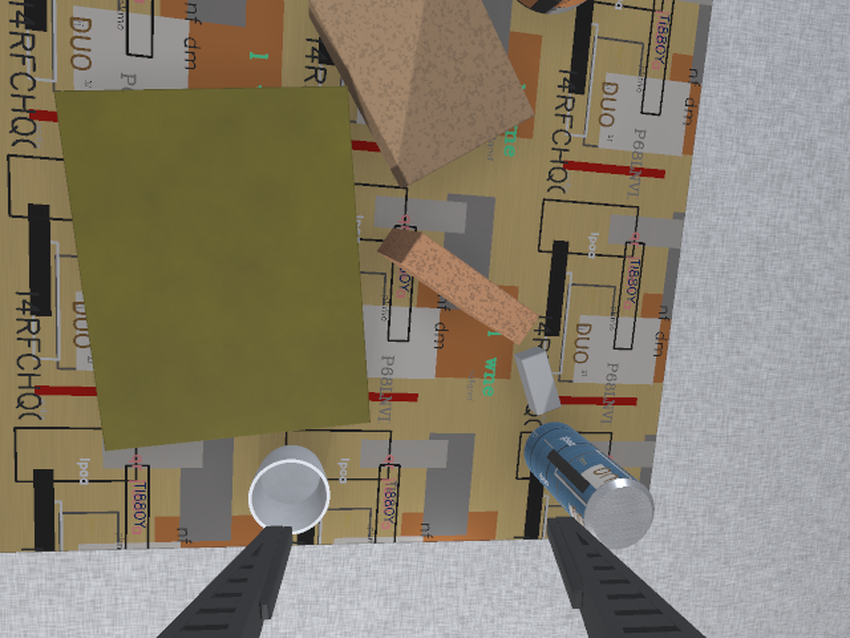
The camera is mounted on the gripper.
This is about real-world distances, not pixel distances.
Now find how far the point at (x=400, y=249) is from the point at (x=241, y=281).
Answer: 12.1 centimeters
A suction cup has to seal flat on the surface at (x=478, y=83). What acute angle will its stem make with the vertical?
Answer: 0°
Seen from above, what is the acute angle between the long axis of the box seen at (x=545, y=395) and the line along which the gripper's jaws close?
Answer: 74°
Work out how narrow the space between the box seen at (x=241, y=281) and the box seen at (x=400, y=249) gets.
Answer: 1.8 centimeters
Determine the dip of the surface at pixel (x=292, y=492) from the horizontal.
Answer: 0°
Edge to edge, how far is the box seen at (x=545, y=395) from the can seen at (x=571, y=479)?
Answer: 1.7 centimeters
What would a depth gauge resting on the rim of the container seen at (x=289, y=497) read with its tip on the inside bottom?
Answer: 4.1 centimeters
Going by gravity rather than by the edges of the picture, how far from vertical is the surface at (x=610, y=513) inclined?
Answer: 90°
